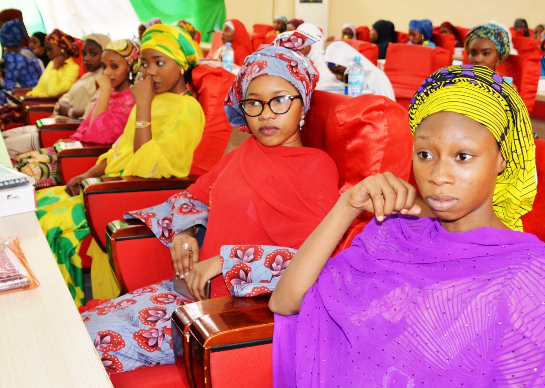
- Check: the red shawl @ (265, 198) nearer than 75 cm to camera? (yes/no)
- No.
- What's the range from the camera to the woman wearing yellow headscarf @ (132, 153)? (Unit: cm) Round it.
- Around 256 cm.
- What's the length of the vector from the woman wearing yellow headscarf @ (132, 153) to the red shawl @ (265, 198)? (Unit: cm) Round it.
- Around 86 cm.
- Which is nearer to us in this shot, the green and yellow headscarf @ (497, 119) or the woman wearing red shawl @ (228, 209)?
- The green and yellow headscarf.
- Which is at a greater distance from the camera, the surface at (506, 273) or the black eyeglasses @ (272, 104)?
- The black eyeglasses @ (272, 104).
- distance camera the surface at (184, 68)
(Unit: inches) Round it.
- Around 100 in.
